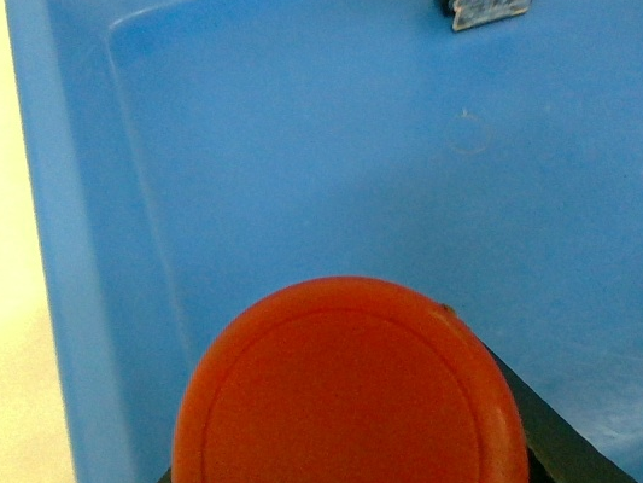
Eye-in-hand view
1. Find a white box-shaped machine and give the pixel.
This photo doesn't show any white box-shaped machine.
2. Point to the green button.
This image doesn't seem to have a green button in it.
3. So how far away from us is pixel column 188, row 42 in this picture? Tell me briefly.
Around 19.3cm.
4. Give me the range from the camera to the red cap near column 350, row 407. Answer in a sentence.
It's 6.2cm away.
